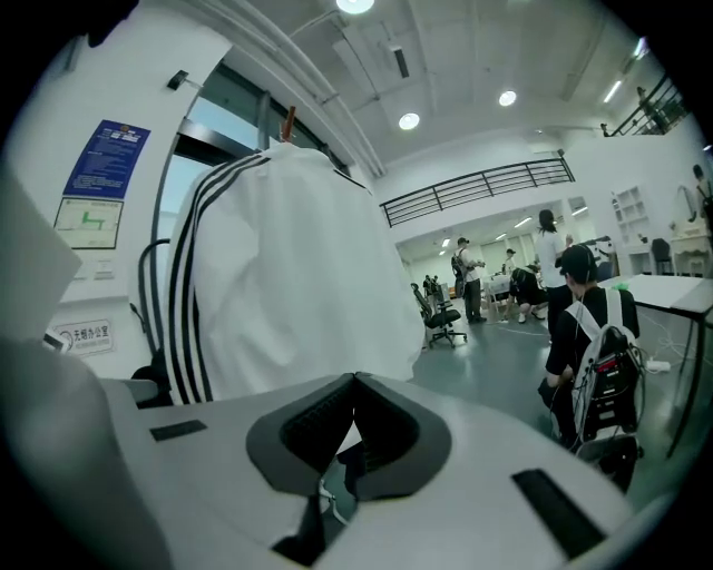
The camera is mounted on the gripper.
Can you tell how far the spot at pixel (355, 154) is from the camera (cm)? Around 355.2cm.
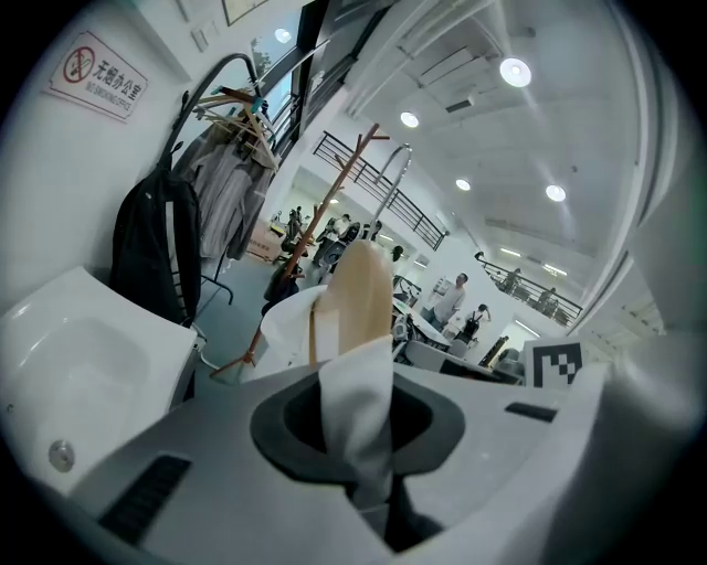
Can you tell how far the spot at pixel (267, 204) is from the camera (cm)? Around 341.6cm.
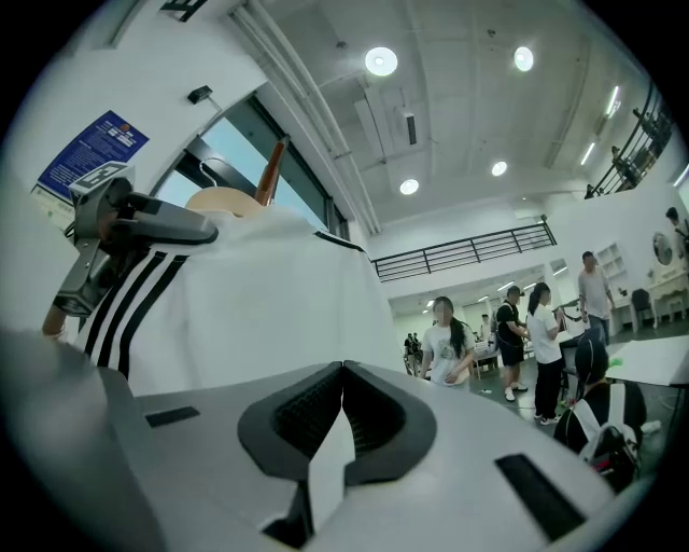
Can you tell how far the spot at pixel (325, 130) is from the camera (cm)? Around 232.7cm.
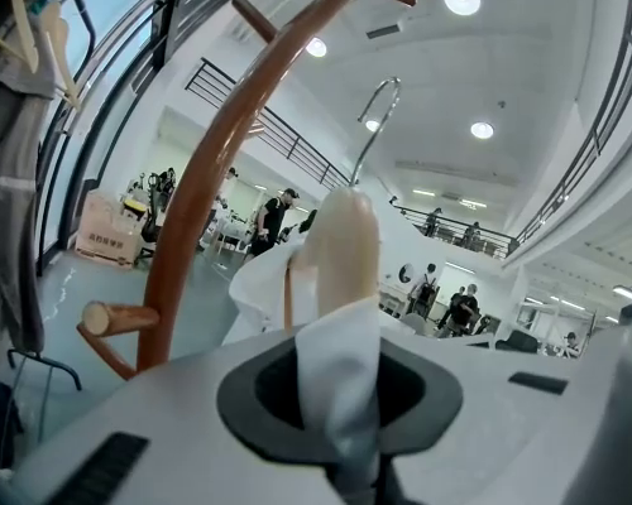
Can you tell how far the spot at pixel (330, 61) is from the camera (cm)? Around 359.1cm.
